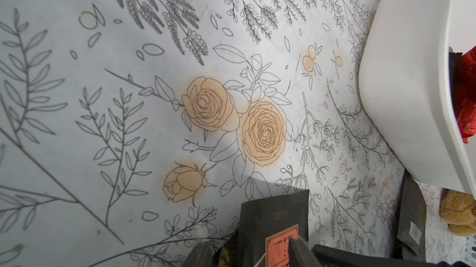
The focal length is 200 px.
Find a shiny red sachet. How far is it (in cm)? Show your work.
Position in the image: (472, 83)
Endpoints: (473, 48), (473, 135)
Span in pixels = 135 - 48 = 87 px
Actual span ~ 9.1 cm
Depth = focal length * actual span / span in pixels = 200 * 9.1 / 87 = 20.9 cm
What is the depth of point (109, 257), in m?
0.082
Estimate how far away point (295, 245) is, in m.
0.088
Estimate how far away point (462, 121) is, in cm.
22.6
